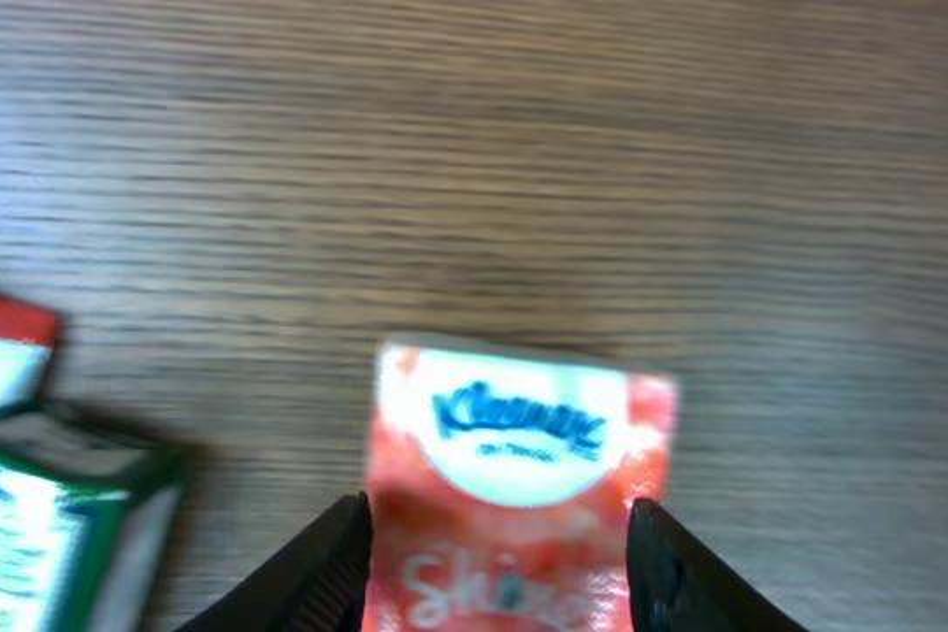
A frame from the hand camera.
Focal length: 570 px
left-right and up-down from the tool axis to the green packet at (x=60, y=488)	7.1 centimeters left; 0.7 centimeters up.
